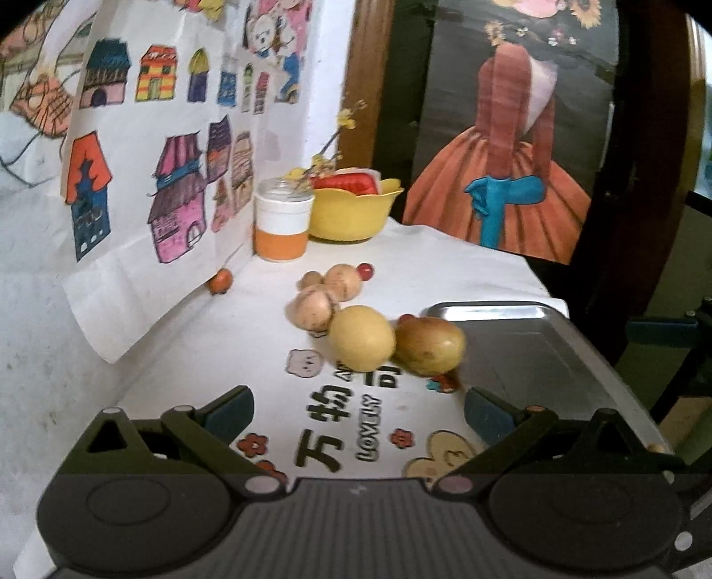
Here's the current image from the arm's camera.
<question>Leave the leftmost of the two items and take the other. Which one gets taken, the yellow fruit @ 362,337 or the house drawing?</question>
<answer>The yellow fruit</answer>
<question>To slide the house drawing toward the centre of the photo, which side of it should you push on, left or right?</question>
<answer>Left</answer>
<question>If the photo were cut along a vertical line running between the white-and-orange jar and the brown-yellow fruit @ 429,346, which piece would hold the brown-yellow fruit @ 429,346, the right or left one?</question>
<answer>Right</answer>
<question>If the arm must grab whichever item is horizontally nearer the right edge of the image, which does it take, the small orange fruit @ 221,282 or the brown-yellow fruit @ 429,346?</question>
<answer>The brown-yellow fruit</answer>
